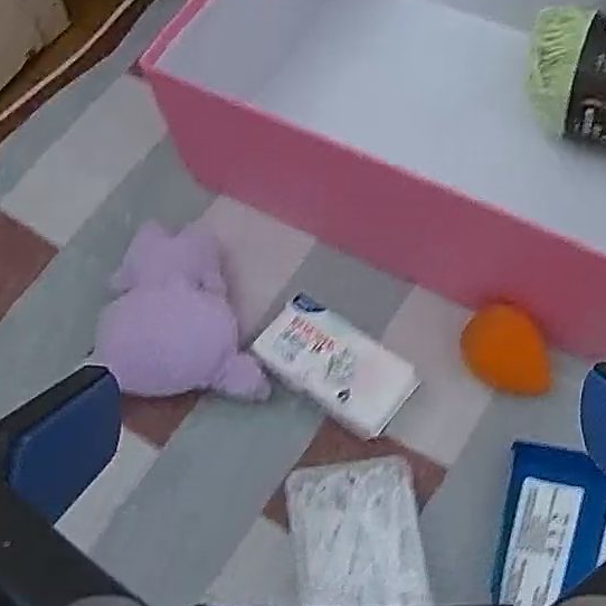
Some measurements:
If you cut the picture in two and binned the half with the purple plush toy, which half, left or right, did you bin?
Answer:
Left
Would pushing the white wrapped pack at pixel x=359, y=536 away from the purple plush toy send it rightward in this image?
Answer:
Yes
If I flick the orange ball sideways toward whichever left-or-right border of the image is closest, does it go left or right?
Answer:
Right
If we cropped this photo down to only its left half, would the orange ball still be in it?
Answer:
No
